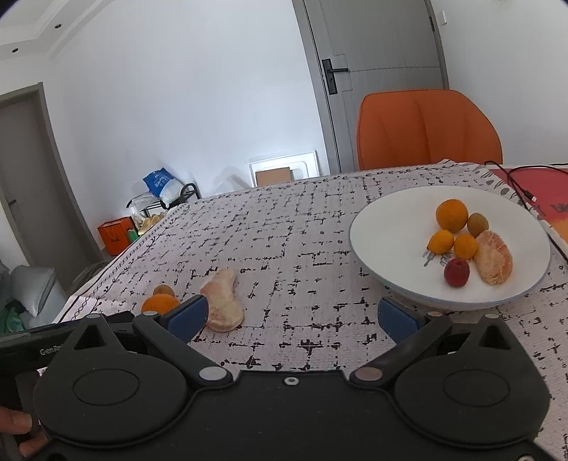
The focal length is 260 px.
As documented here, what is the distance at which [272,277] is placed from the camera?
277mm

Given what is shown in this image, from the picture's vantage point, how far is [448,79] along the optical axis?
125.6 cm

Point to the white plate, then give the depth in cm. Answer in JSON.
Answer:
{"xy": [361, 248], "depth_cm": 23.3}

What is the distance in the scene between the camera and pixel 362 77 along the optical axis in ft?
4.53

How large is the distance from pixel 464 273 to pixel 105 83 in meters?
2.56

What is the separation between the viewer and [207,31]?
1338 millimetres

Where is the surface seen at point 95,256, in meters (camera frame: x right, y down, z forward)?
(-2.028, 0.231, 2.186)

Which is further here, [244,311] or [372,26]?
[372,26]

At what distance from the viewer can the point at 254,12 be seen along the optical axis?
1243 millimetres

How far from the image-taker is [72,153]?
1.86 meters

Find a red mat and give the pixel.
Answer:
(532, 177)

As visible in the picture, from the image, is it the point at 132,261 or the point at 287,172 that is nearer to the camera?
the point at 132,261

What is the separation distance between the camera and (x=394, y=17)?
1131mm

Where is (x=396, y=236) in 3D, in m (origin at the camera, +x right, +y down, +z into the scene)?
(0.112, 0.002, 0.270)

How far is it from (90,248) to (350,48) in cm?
286.2

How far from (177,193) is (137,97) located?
88.2cm

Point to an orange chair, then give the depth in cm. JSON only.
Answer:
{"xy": [426, 127], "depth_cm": 68.2}

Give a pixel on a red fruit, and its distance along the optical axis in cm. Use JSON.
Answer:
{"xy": [456, 272], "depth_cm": 19.0}

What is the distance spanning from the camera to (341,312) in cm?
21.3

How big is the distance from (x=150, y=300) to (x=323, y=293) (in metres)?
0.17

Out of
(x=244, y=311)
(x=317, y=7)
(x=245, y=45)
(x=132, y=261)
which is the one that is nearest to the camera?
(x=244, y=311)
